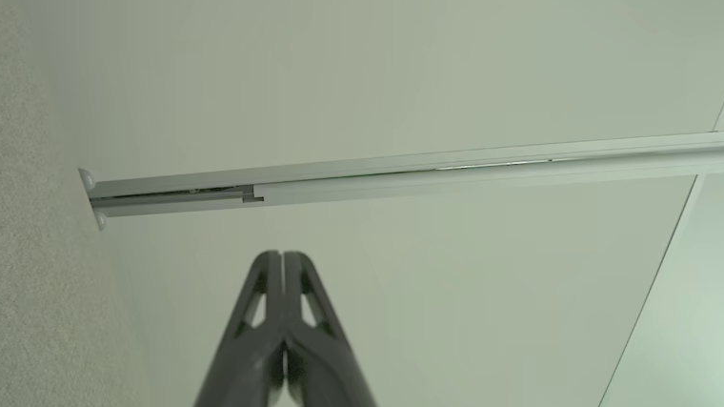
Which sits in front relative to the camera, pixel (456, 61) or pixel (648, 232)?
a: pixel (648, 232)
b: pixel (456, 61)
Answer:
b
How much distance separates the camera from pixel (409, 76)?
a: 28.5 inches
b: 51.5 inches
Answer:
a
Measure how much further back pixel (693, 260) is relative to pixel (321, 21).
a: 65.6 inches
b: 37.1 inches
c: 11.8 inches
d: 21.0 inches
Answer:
c
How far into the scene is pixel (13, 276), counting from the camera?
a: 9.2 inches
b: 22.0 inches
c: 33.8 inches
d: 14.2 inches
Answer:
a
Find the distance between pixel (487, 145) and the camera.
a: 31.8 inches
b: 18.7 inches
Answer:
a
